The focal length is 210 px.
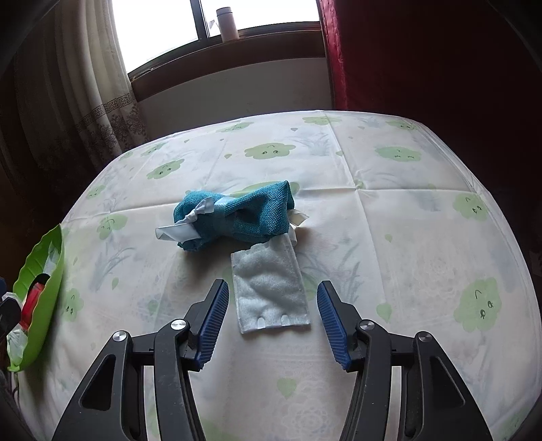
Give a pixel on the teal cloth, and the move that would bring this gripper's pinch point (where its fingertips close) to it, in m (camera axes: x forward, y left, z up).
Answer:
(237, 215), offset (0.019, 0.026, 0.047)

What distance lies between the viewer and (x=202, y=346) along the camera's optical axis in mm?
70

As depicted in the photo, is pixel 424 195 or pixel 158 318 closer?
pixel 158 318

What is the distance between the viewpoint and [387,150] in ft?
0.77

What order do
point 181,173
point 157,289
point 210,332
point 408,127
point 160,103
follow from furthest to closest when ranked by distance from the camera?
point 160,103, point 408,127, point 181,173, point 157,289, point 210,332

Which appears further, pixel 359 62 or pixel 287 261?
pixel 359 62

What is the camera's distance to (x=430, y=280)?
120 millimetres

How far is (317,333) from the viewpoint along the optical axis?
0.12 meters

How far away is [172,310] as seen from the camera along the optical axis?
0.455ft

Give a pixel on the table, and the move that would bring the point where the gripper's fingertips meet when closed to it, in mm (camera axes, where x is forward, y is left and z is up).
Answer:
(390, 237), offset (22, -96, 30)

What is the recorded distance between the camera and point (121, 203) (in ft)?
0.83

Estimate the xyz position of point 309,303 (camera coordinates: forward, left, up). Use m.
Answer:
(0.130, -0.025, -0.048)

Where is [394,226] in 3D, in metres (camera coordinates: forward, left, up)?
(0.158, -0.106, 0.003)

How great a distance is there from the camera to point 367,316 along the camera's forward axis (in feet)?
0.38

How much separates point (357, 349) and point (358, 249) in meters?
0.10

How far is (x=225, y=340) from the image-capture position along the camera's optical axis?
0.12m

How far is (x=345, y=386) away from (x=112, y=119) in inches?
39.79

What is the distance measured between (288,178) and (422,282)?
6.44 inches

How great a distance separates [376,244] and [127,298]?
0.718ft
